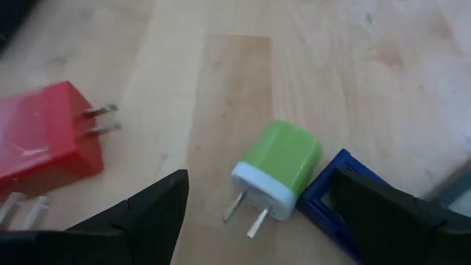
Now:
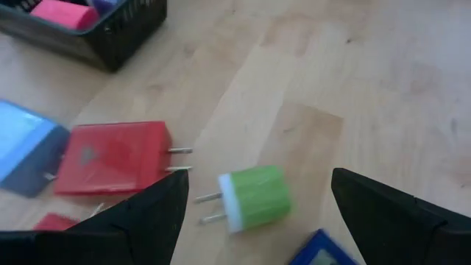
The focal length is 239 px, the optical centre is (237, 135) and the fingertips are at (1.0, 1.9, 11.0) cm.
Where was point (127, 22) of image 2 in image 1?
out of view
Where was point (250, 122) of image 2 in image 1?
[176, 66]
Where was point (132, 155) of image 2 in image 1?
[38, 126]
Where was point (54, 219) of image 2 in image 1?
out of view
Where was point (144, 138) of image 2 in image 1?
[48, 103]
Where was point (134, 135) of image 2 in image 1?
[34, 105]
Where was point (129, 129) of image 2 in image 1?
[26, 100]
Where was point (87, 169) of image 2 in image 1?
out of view
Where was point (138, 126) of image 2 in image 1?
[36, 94]
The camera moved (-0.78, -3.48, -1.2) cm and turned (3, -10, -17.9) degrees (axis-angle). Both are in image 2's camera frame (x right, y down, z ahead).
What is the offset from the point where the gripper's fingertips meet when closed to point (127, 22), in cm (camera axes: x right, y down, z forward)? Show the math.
Same point in image 1: out of view, so can't triangulate
Estimated depth ≈ 18.6 cm
Right of the camera = (x - centre x) · depth / focal length = (127 - 237) · 18.6 / 239 = -8.6 cm
Down from the camera = (y - centre y) · depth / focal length = (22 - 135) · 18.6 / 239 = -8.8 cm
Offset = (right, down, depth) - fingertips = (-8.6, -8.8, 18.6) - (1.0, 1.9, 11.0) = (-9.6, -10.7, 7.6) cm
Between the fingers? no
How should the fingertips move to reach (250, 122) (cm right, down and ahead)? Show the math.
Same point in image 1: (176, 66)
Lens distortion: small
With the camera's turn undone = (176, 66) rotated by (-3, 10, 17.9) degrees = (240, 72)
Shift in y = 72 - 122 = -50 px
Pixels from centre = 72 - 135 = -63 px
Depth = (focal length · move down - pixels from centre · move ahead) / shift = (239 · (-3.48) - (-63) · (-1.2)) / (-50) = (-831.72 - 75.6) / (-50) = -907.32 / (-50) = 18.1 cm
Right of the camera = (x - centre x) · depth / focal length = (250 - 237) · 18.1 / 239 = 1.0 cm
Down from the camera = (y - centre y) · depth / focal length = (122 - 135) · 18.1 / 239 = -1.0 cm
Offset = (right, down, depth) - fingertips = (1.0, -1.0, 18.1) - (1.0, 1.9, 11.0) = (0.0, -2.9, 7.1) cm
Between the fingers? no
